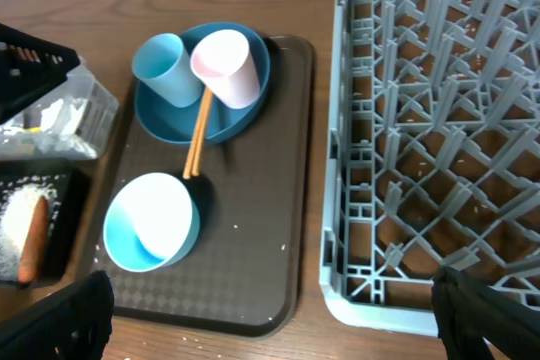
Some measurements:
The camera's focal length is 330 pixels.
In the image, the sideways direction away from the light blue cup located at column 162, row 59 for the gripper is right.
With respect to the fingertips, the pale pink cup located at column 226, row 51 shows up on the left side of the frame.
